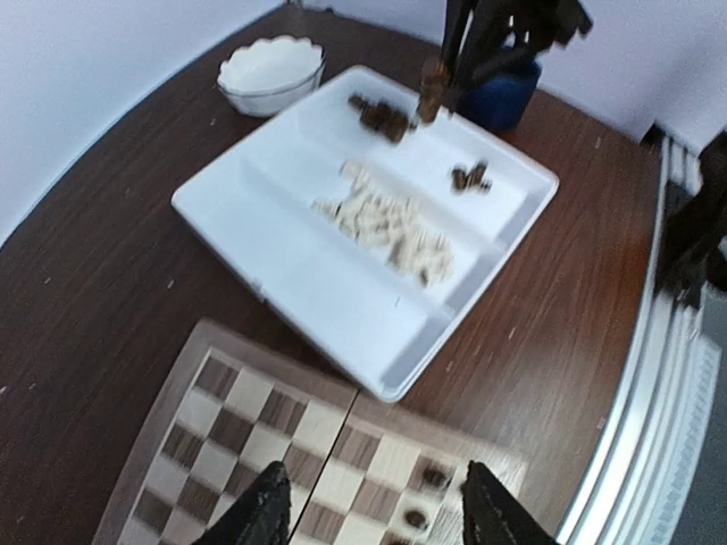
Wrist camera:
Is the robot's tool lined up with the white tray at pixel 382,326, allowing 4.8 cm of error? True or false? False
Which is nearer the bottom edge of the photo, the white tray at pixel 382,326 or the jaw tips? The jaw tips
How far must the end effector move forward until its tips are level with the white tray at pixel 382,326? 8.3 in
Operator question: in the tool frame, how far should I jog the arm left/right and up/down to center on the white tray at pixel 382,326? 0.2 in right / 3.0 in down
